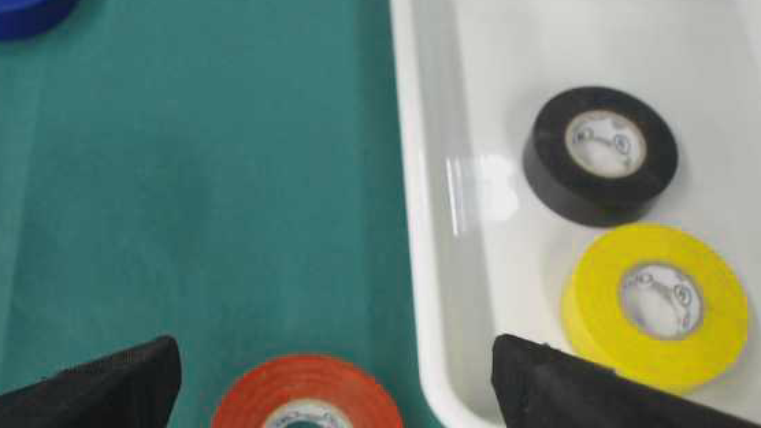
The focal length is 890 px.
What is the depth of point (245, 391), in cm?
33.3
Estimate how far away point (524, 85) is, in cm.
43.5
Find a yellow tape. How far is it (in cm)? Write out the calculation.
Pixel: (604, 335)
Edges: (576, 267), (743, 347)
Size in pixels = sqrt((743 - 576)^2 + (347 - 267)^2) = 185 px
Real size: about 7.4 cm
Distance = focal length * real size / size in pixels = 890 * 7.4 / 185 = 35.6 cm
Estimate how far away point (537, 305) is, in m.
0.38
